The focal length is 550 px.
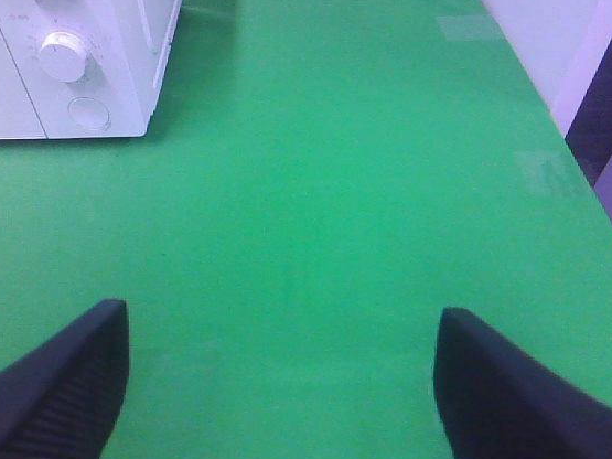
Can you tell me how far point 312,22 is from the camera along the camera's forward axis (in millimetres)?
648

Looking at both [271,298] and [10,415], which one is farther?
[271,298]

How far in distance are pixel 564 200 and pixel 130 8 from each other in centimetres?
39.7

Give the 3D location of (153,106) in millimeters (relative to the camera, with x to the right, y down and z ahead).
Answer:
(-146, -118, 520)

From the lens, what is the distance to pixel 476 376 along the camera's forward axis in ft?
0.34

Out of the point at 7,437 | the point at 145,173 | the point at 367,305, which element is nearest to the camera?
the point at 7,437

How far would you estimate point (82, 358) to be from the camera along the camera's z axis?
0.298 feet

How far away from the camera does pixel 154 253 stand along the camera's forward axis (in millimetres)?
438

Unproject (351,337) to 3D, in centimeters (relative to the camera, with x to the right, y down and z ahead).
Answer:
(3.2, 7.5, 39.4)

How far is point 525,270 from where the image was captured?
0.43m

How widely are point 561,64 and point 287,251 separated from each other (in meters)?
0.32

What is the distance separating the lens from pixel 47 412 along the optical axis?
78 millimetres

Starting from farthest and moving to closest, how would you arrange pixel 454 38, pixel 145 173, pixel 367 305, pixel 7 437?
pixel 454 38 > pixel 145 173 > pixel 367 305 > pixel 7 437

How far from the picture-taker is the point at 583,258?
0.44 meters

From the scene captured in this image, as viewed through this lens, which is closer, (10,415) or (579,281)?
(10,415)

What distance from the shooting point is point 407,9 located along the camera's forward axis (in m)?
0.66

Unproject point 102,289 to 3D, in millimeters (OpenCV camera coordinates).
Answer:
(-154, 45, 417)

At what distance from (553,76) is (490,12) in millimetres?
169

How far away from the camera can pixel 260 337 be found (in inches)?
15.48

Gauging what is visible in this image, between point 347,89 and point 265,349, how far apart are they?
0.30 metres

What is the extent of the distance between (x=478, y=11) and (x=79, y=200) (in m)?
0.50

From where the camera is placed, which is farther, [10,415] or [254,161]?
[254,161]

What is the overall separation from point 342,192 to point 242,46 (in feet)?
0.81
